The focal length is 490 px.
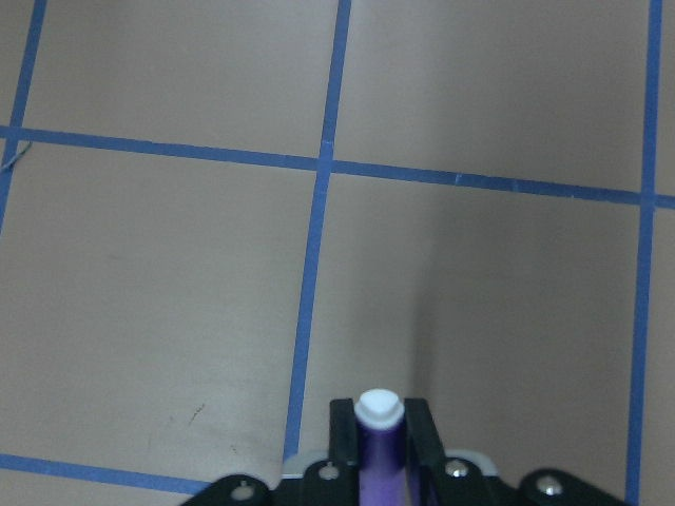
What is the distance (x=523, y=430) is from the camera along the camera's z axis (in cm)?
34.7

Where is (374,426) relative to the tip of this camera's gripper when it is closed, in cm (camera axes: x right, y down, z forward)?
(-0.3, -0.9, -2.3)

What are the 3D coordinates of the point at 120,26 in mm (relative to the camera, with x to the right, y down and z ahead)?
(-173, -180, 385)

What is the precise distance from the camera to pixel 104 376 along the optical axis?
35.6 cm

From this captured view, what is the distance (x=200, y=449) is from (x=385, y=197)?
0.226 metres

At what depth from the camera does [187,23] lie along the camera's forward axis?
0.385 meters

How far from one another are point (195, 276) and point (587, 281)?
28.8 centimetres

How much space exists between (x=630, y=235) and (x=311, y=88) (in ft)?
0.861

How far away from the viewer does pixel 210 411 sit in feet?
1.155

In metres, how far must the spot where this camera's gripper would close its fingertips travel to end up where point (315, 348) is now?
0.198

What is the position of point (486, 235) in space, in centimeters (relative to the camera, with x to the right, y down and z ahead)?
(10.8, -1.4, 36.2)

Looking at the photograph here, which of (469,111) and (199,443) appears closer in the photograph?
(199,443)

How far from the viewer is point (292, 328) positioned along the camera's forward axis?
0.358 m

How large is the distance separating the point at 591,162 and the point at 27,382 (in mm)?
447

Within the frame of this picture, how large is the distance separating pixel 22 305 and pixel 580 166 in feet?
1.408

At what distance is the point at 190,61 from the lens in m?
0.381

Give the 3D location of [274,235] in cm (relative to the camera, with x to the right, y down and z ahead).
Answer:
(-4.9, -1.5, 36.5)

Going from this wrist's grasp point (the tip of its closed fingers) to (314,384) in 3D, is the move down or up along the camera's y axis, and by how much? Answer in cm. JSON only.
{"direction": "down", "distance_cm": 3.6}

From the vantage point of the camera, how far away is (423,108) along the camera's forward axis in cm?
37.4

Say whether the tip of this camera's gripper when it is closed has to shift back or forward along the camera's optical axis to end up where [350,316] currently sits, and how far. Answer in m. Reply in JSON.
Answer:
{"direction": "forward", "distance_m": 0.198}

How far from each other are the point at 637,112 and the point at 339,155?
22.9cm

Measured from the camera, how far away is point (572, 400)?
13.72 inches

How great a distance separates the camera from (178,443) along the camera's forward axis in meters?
0.350
